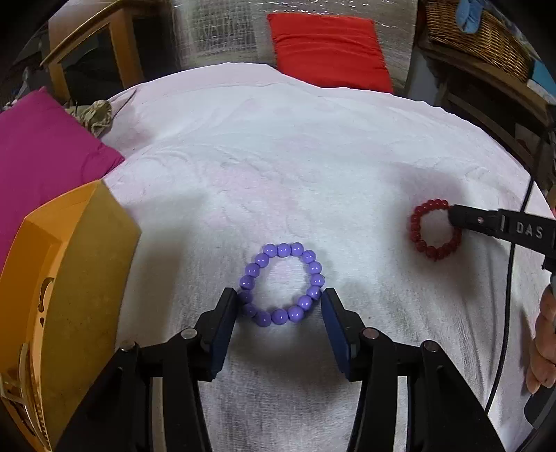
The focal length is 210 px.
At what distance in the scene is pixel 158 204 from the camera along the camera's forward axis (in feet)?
0.581

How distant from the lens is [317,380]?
0.308ft

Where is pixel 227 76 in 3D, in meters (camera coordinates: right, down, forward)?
(-0.105, -0.337, 0.340)

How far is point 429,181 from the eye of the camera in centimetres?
17.4

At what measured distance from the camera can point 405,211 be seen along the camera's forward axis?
6.22 inches

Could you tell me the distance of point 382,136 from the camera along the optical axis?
0.238m

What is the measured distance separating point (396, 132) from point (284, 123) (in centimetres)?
16.5

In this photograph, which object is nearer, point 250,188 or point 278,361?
point 278,361

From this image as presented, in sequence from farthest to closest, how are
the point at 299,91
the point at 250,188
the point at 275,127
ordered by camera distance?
the point at 299,91, the point at 275,127, the point at 250,188

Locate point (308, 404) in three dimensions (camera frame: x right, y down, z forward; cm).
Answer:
(1.6, 8.6, 8.5)

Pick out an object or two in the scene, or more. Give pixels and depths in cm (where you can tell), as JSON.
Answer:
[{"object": "wicker basket", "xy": [480, 35]}, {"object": "purple bead bracelet", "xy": [283, 249]}, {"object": "cable", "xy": [507, 296]}, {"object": "white towel", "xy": [278, 156], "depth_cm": 20.7}, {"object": "magenta cushion", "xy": [42, 156]}, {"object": "red bead bracelet", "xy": [415, 226]}]

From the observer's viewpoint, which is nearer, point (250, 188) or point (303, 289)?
point (303, 289)

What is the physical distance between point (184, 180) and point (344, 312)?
184 mm

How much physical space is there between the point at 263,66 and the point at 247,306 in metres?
0.521

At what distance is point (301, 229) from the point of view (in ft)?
0.506

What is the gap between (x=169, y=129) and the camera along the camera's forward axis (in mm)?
335

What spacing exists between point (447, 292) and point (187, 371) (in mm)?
165

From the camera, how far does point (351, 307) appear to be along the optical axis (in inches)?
4.73
